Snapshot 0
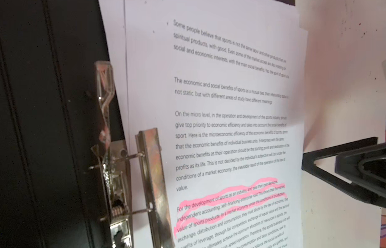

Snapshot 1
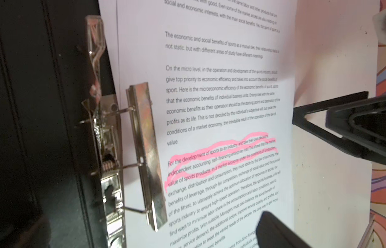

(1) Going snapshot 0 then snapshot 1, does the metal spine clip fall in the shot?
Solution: No.
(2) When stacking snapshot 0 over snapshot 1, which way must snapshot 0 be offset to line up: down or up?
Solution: Up.
